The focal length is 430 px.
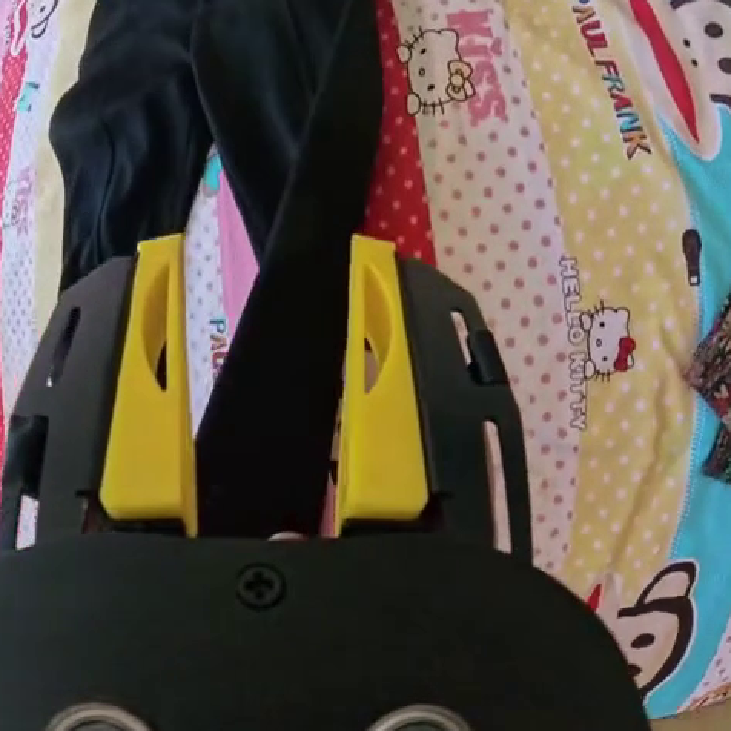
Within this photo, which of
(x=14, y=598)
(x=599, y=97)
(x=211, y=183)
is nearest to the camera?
(x=14, y=598)

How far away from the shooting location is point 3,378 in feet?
1.517

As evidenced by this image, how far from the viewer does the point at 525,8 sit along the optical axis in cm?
25.2

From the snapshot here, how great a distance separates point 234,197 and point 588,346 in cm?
30.9

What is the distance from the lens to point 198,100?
0.318 m

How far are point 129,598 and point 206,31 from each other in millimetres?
442

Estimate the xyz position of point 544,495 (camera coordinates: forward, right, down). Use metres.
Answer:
(0.308, 0.132, 0.098)

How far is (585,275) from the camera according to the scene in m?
0.280

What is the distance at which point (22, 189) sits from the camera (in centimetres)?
41.6

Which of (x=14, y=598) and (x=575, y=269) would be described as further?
(x=575, y=269)

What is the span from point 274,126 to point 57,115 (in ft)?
0.930

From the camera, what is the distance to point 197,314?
0.370m

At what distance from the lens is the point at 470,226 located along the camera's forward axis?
29.3 cm

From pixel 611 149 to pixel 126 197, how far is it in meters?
0.427

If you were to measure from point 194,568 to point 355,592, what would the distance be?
0.81 inches

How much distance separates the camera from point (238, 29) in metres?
0.299

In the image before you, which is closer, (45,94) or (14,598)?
(14,598)

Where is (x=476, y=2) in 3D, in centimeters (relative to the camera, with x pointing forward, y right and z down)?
(25.9, 10.8, -27.4)

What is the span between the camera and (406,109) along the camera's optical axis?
0.945 feet

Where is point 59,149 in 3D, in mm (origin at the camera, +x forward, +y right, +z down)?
(356, -345, -234)

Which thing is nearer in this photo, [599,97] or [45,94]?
[599,97]

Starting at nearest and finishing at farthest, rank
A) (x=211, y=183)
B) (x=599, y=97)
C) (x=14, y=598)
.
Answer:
1. (x=14, y=598)
2. (x=599, y=97)
3. (x=211, y=183)

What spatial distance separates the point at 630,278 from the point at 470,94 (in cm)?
17.4
